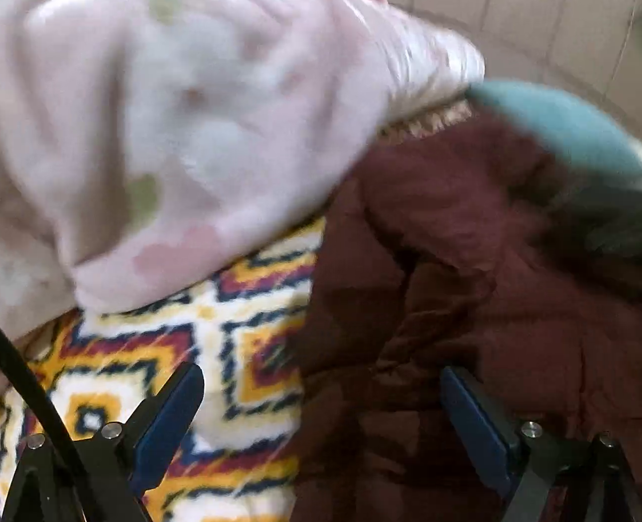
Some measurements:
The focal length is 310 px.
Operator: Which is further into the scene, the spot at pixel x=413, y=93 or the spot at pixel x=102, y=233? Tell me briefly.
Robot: It's the spot at pixel x=413, y=93.
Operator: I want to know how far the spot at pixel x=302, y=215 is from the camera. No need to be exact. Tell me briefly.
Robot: Approximately 248mm.
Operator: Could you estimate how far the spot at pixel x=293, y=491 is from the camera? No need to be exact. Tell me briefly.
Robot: I'd estimate 130mm.
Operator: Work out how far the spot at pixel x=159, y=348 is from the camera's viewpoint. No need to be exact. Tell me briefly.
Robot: The camera is 177mm from the spot at pixel x=159, y=348.
